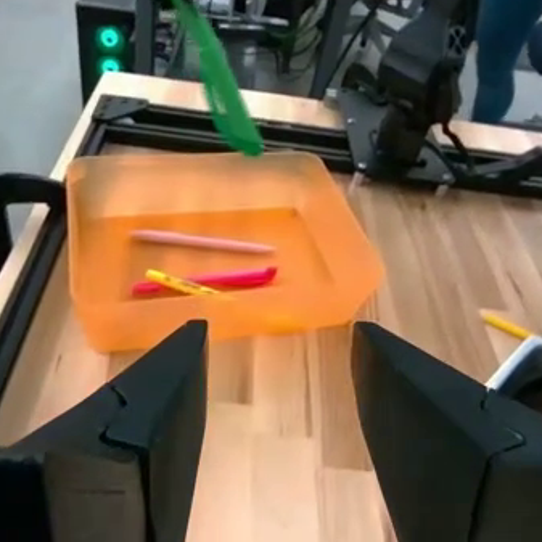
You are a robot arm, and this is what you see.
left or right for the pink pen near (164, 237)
left

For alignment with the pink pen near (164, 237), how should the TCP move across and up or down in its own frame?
left 8.7 cm and down 10.2 cm

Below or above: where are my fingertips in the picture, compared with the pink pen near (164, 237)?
below

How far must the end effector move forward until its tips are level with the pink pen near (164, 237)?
39.2 cm

